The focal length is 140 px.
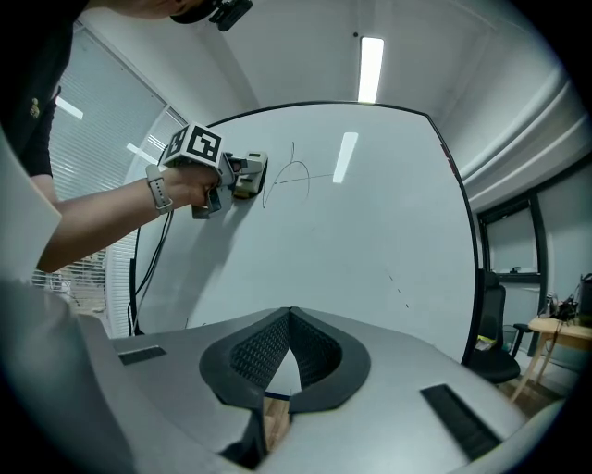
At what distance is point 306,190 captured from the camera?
1.065 ft

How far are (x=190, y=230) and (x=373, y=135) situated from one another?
60.9cm

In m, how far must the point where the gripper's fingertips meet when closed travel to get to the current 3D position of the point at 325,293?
0.20

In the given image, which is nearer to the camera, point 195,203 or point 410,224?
point 195,203

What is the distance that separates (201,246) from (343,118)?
57.1 centimetres

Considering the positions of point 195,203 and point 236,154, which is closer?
point 195,203

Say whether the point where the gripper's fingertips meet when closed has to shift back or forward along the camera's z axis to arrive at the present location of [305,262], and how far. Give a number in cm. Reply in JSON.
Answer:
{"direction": "forward", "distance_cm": 18.9}

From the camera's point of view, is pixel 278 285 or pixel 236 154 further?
pixel 236 154

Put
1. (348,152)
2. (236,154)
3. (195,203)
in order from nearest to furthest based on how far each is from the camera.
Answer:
(195,203) → (348,152) → (236,154)

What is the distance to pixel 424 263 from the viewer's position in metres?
0.26

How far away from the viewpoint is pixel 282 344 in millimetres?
92

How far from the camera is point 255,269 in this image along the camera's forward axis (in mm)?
307

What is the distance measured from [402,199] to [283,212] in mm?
295

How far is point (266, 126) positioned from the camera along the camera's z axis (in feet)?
1.27

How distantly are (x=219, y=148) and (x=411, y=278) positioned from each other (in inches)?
18.26

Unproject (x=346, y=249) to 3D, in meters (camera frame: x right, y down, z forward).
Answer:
(0.110, 0.030, 0.288)

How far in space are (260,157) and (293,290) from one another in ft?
1.06

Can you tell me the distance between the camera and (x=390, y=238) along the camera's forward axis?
27.8 cm

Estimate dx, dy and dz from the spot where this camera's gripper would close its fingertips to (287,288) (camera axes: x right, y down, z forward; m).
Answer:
(-0.010, 0.061, 0.184)

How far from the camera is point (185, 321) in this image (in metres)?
0.31

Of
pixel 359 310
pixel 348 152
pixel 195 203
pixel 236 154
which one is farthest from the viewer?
pixel 236 154

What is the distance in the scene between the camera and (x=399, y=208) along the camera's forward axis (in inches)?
11.23

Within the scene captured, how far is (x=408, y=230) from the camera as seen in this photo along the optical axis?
27.4cm

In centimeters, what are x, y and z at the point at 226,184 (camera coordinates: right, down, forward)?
(-12.6, -9.3, 23.2)

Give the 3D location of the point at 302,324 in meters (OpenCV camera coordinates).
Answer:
(0.005, 0.062, 0.088)

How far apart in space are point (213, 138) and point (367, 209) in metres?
0.34

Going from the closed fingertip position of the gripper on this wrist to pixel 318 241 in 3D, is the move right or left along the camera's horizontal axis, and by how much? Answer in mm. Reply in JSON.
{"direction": "right", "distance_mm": 58}
